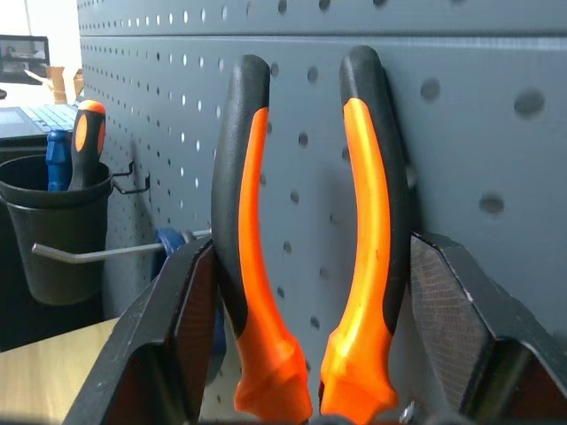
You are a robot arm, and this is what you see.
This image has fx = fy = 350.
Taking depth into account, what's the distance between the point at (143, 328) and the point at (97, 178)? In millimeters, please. 287
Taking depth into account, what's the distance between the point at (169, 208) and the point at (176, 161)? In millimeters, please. 43
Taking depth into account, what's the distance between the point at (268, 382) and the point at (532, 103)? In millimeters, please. 88
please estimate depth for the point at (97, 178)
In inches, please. 12.2
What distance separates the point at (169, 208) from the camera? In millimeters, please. 272
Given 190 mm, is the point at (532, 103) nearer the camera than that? yes
